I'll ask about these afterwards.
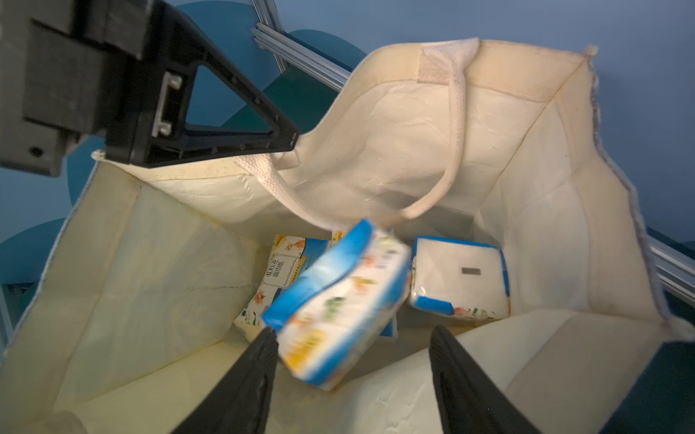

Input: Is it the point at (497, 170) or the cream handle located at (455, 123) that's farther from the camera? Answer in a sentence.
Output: For the point at (497, 170) versus the cream handle located at (455, 123), the deeper object is the point at (497, 170).
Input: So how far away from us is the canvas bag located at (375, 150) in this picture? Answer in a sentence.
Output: Relative to the camera, the canvas bag located at (375, 150) sits at a depth of 24.5 cm.
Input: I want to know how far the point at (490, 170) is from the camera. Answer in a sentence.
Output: From the viewpoint of this photo, the point at (490, 170) is 24.0 cm away.
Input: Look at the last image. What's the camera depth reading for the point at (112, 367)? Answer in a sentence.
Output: In camera coordinates, the point at (112, 367) has a depth of 17.3 cm.
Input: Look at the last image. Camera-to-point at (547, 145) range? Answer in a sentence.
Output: From the lens, the point at (547, 145) is about 17.5 cm away.
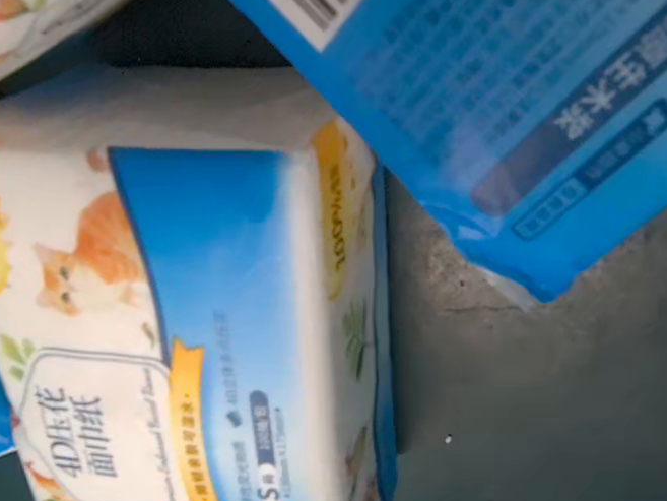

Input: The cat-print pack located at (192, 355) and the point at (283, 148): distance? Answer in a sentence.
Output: Going straight from the cat-print pack located at (192, 355) to the point at (283, 148) covers 4.7 cm.
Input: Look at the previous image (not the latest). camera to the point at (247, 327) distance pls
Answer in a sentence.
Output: Along the camera's viewing axis, the point at (247, 327) is 29.1 cm out.
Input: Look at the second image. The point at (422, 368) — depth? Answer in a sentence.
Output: Measured from the camera, the point at (422, 368) is 22.0 cm away.
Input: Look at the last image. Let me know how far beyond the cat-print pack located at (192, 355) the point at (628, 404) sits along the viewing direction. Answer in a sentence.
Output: From the camera, the point at (628, 404) is more distant than the cat-print pack located at (192, 355) by 5.5 cm.
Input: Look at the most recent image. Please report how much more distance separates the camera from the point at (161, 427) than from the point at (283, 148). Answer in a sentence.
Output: Relative to the camera, the point at (161, 427) is deeper than the point at (283, 148) by 2.5 cm.
